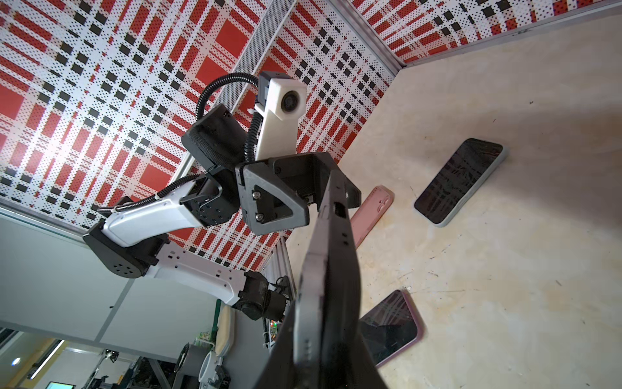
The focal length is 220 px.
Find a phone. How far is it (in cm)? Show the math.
Position in the image: (478, 156)
Edges: (444, 165), (475, 191)
Apparent span = √((475 - 444)² + (191 - 165)²) = 40 px
Physical span ≈ 6.9 cm
Distance from the camera = focal length × physical span / apparent span = 220 × 6.9 / 40 = 38.0 cm
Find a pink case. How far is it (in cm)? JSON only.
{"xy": [379, 200], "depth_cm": 50.2}
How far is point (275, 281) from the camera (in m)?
0.730
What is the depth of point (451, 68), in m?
0.526
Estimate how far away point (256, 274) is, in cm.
55.5
